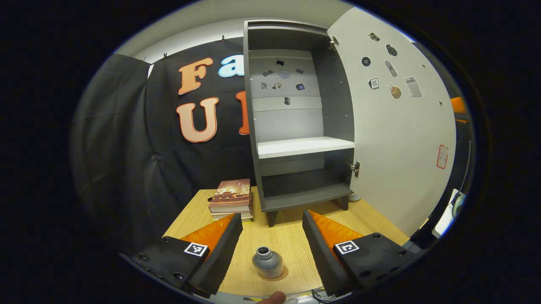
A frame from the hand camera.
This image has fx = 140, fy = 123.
- please estimate depth for the surface at (x=303, y=203)
I need it in m. A rough figure will do. Return JSON.
- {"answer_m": 0.43}
- Quick one: depth of the surface at (x=238, y=246)? I need it in m. A rough figure will do. Return JSON.
- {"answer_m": 0.37}
- What's the z-distance of the surface at (x=293, y=163) from the camera? I need it in m. A rough figure will do. Return JSON.
- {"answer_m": 0.70}
